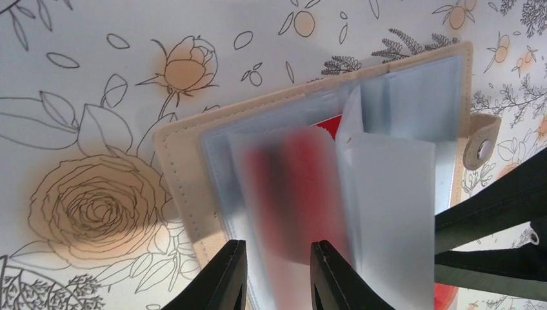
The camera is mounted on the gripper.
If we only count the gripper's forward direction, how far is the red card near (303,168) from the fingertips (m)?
about 0.027 m

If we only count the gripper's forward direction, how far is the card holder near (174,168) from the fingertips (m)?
about 0.015 m

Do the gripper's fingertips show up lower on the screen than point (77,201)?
yes

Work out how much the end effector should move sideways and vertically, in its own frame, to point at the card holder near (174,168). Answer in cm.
left by 3.8 cm, up by 2.5 cm

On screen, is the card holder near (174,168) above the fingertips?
yes

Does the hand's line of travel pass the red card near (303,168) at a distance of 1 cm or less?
no

